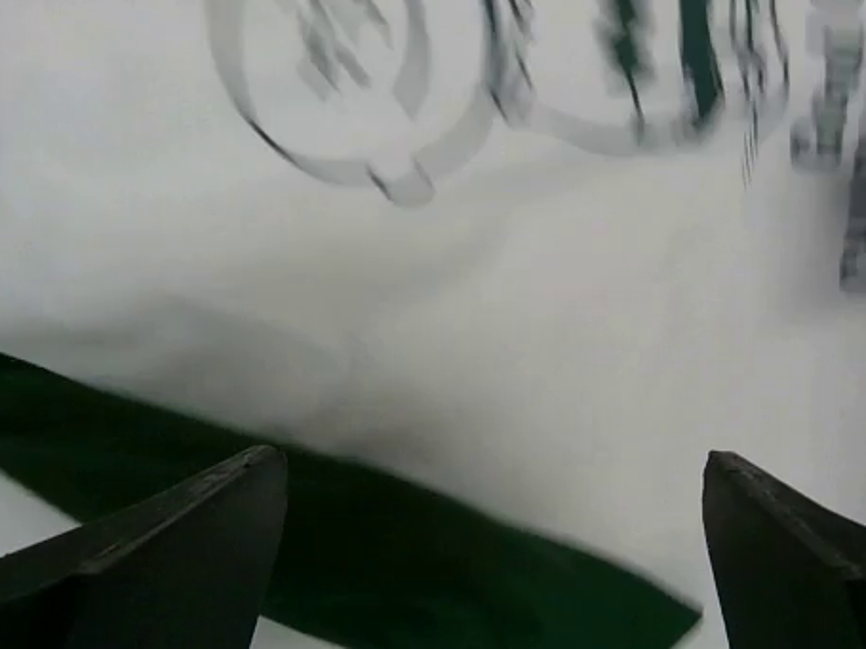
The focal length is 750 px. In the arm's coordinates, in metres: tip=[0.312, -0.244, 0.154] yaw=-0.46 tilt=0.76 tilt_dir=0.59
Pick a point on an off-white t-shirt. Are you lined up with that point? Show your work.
Off-white t-shirt: at (524, 214)
Spot straight below the gripper: (347, 346)
Offset right in the image ≈ 0.068 m
Offset up in the image ≈ 0.045 m
Image right, in the arm's axes = (cos(yaw), sin(yaw)) = (cos(-0.46), sin(-0.46)) = (0.896, -0.444)
Image up, in the arm's axes = (-sin(yaw), cos(yaw)) = (0.444, 0.896)
Move = offset right × image right + offset up × image up = 0.068 × (0.896, -0.444) + 0.045 × (0.444, 0.896) = (0.081, 0.010) m
New position = tip + move = (0.312, -0.244) + (0.081, 0.010) = (0.393, -0.234) m
Distance to move = √(0.081² + 0.010²) = 0.082 m
Lined up (within 0.02 m)? 0.082 ≥ 0.02, so no
